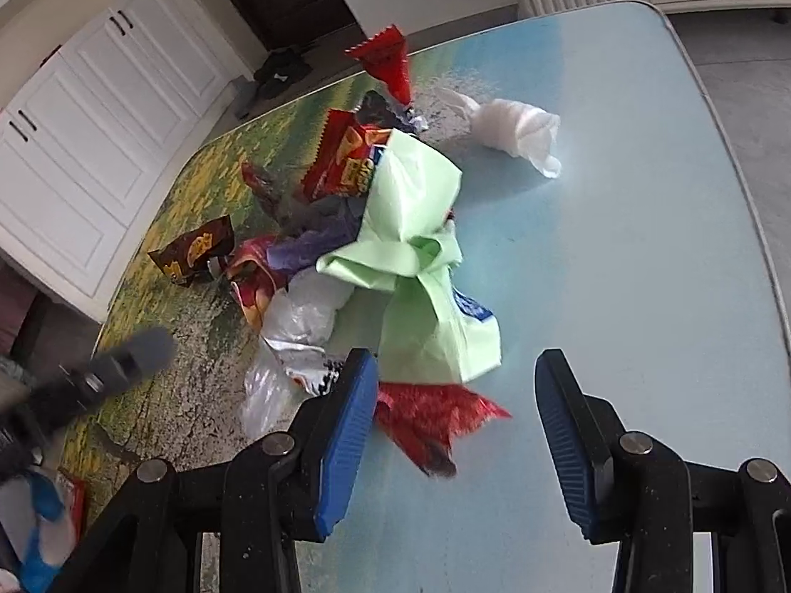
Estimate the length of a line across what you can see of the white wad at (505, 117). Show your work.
True size ≈ 3.0 cm
Edges: (491, 147), (515, 100)
Size in pixels = √((515 − 491)² + (147 − 100)²) = 53 px
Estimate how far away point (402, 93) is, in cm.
19.0
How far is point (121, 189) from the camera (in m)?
1.543
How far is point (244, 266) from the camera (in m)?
0.250
